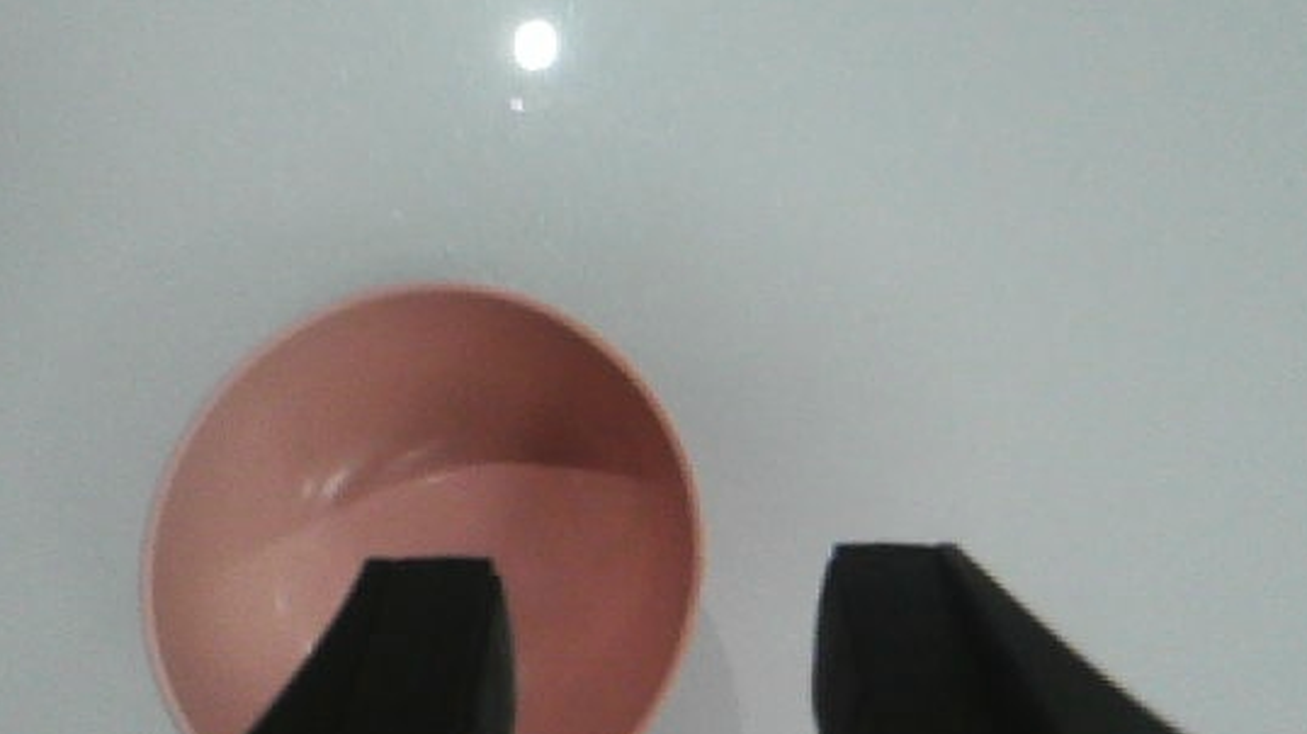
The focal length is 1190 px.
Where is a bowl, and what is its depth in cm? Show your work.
Location: (423, 421)
Opposite edges: (165, 475), (691, 618)
Apparent size = √((691 − 165)² + (618 − 475)²) = 545 px
True size ≈ 13.6 cm
Distance = focal length × true size ÷ apparent size = 1190 × 13.6 ÷ 545 = 29.7 cm
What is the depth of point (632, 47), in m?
0.402
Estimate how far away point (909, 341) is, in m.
0.367
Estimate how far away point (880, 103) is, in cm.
39.2
